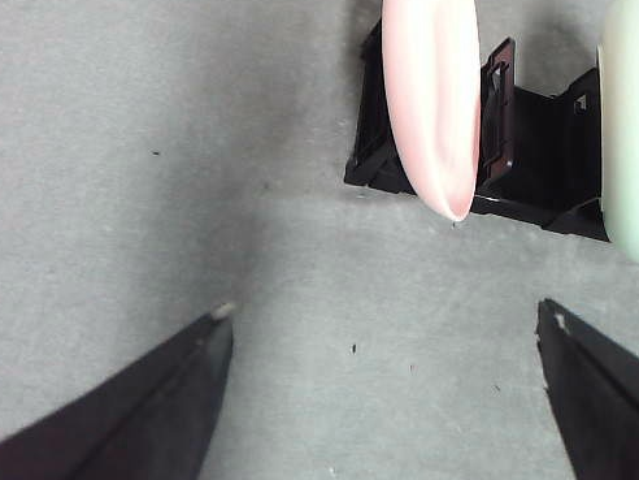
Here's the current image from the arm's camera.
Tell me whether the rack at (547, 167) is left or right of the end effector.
right
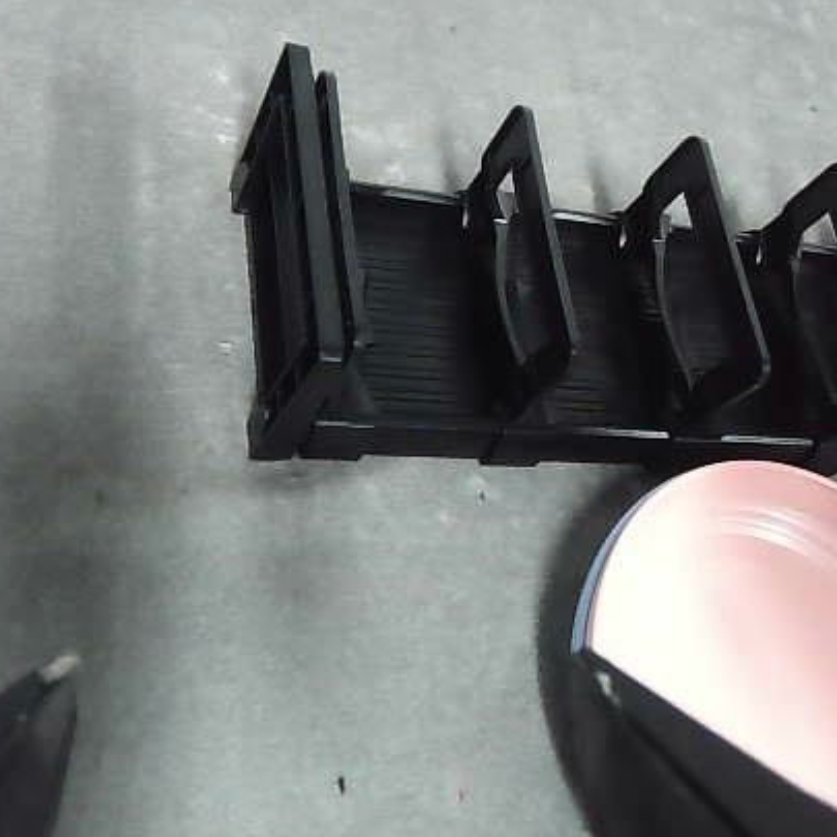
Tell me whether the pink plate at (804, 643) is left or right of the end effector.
right
